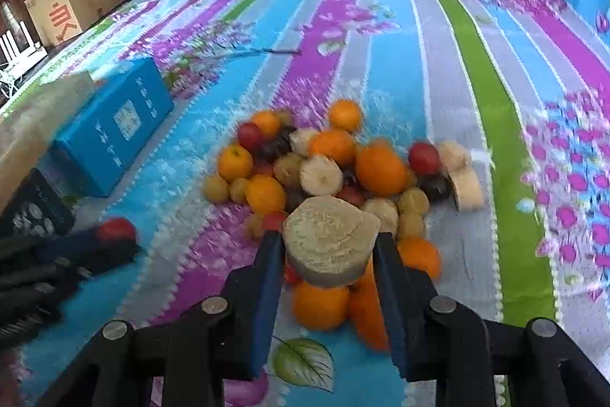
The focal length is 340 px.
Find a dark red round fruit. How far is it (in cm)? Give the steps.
Position in the image: (424, 159)
Edges: (421, 141), (426, 174)
Apparent size = sqrt((426 - 421)^2 + (174 - 141)^2) = 33 px
True size: about 2.8 cm
Distance = focal length * true size / apparent size = 340 * 2.8 / 33 = 28.8 cm
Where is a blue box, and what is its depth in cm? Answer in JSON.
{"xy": [98, 144], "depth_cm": 30.1}
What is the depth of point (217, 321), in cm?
6.9
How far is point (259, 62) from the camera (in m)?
0.494
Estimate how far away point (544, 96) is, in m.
0.362
